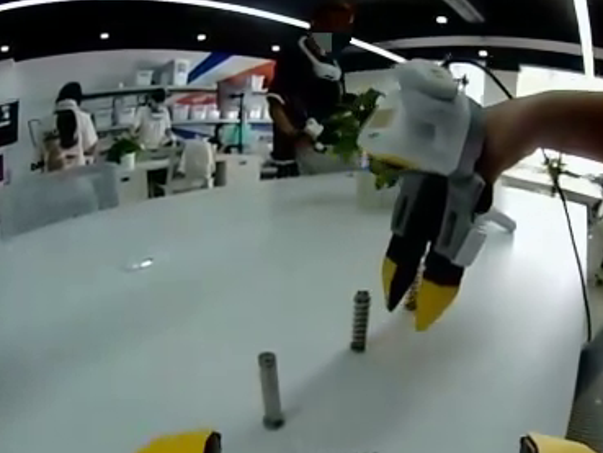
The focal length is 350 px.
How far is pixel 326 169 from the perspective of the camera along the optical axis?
163.7cm

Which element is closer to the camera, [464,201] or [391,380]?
[464,201]

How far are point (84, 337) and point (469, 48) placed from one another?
618.7cm

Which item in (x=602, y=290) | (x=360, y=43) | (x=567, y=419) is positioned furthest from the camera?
(x=360, y=43)

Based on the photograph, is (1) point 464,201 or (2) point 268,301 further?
(2) point 268,301

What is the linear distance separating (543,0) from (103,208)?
4.783m

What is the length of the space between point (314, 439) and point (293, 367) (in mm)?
85

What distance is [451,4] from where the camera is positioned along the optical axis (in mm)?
3677

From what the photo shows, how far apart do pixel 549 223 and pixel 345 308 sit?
86.5 cm

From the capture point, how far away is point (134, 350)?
0.303 m

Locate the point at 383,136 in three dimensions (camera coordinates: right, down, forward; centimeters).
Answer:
(5.3, -6.3, 22.7)

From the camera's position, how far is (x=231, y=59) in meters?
5.451

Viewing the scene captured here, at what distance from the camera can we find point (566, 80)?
3.716 m

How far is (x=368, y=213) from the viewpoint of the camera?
0.866 m

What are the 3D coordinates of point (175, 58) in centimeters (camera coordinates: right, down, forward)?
(-221.2, -281.6, 504.8)

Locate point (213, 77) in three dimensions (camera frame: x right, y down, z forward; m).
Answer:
(-1.586, -2.521, 5.395)

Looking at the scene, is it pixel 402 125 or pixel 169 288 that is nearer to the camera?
pixel 402 125

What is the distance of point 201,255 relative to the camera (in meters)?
0.570

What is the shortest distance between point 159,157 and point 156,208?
2.693 metres

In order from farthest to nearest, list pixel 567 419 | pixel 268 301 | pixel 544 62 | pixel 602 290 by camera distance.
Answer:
1. pixel 544 62
2. pixel 602 290
3. pixel 268 301
4. pixel 567 419

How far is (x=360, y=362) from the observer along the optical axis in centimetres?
28.5

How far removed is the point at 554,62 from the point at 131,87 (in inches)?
252.63

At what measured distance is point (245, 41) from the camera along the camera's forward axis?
539.1 cm
